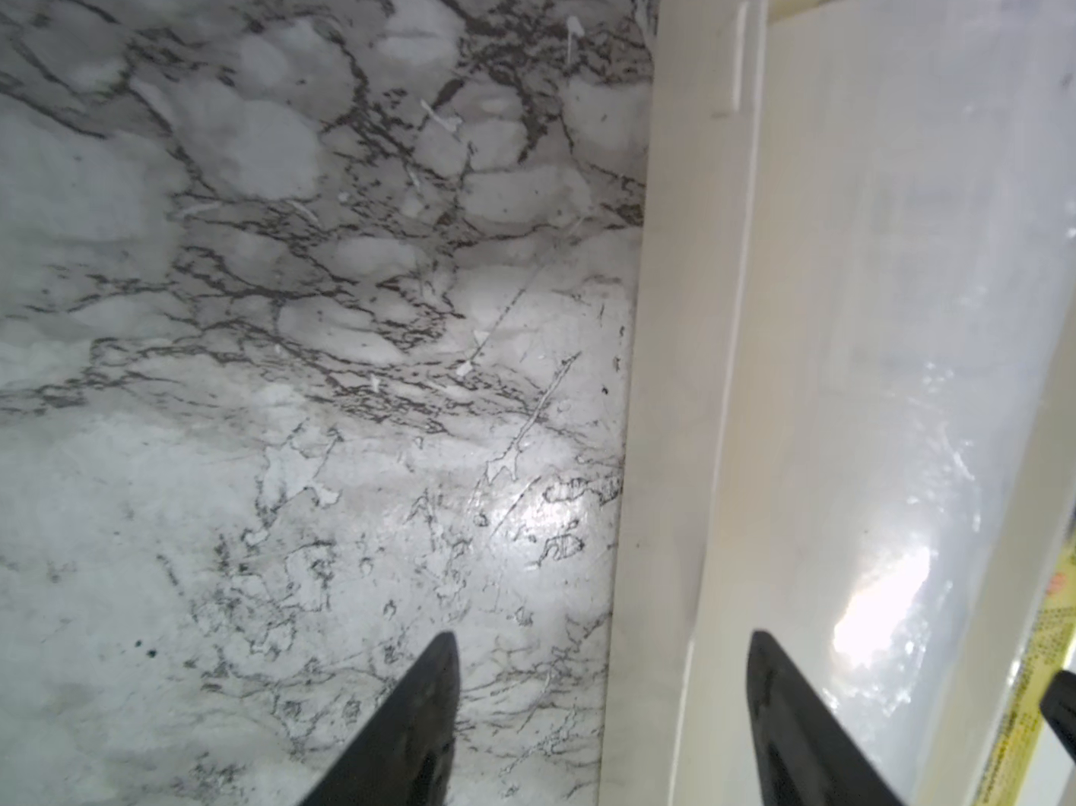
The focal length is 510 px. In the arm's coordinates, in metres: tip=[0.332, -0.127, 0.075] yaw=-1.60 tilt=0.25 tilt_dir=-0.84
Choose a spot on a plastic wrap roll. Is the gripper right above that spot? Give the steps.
Plastic wrap roll: at (948, 102)
Where the gripper would land: (551, 476)
Offset right in the image: about 0.070 m
Offset up in the image: about 0.092 m
Image right, in the arm's axes = (cos(yaw), sin(yaw)) = (cos(-1.60), sin(-1.60)) = (-0.029, -1.000)
Image up, in the arm's axes = (-sin(yaw), cos(yaw)) = (1.000, -0.029)
Move = offset right * image right + offset up * image up = 0.070 * (-0.029, -1.000) + 0.092 * (1.000, -0.029) = (0.090, -0.073) m
Target = tip + move = (0.332, -0.127) + (0.090, -0.073) = (0.422, -0.200) m
Length of the move = sqrt(0.090^2 + (-0.073)^2) = 0.116 m
Lined up (within 0.02 m)? 0.116 >= 0.02, so no
